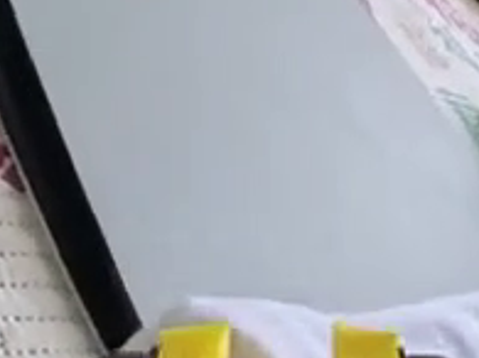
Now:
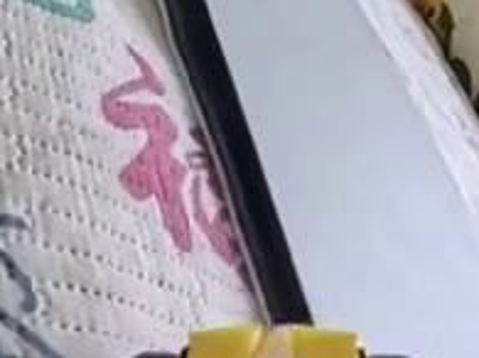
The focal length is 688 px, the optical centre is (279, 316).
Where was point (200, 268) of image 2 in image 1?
out of view
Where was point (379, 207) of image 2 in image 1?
[231, 61]
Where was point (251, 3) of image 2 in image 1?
out of view
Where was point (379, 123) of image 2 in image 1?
out of view
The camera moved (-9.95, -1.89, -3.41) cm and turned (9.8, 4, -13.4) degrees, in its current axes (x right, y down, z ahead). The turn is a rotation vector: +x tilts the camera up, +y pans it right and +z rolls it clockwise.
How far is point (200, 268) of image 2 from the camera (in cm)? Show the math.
In image 1: out of view, so can't triangulate
Depth by eye ≈ 27.0 cm
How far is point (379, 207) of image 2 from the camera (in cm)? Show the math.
In image 1: (231, 61)
Lens distortion: too large to triangulate
Depth by eye ≈ 47.1 cm
